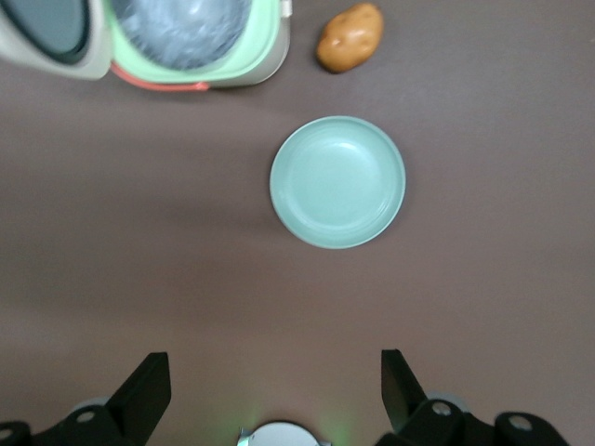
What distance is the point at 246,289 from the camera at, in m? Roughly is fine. I'd estimate 0.61 meters.
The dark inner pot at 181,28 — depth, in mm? Maybe 353 millimeters.
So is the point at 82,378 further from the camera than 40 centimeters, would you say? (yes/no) yes
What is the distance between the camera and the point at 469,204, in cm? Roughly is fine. Around 55 centimeters.
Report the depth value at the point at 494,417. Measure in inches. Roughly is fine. It's about 26 inches away.
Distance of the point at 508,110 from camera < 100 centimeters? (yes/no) yes
